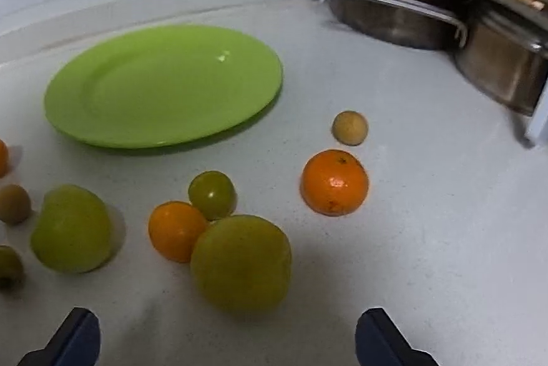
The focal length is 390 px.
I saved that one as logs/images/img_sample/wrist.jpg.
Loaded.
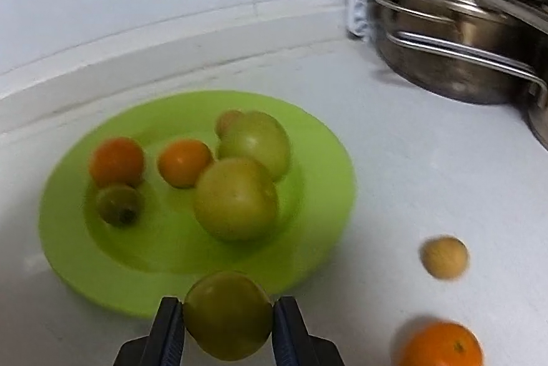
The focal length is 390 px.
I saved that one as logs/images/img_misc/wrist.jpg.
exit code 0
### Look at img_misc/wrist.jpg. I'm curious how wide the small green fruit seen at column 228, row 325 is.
27 millimeters

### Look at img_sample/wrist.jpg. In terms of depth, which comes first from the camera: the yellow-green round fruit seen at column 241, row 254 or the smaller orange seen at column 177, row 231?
the yellow-green round fruit

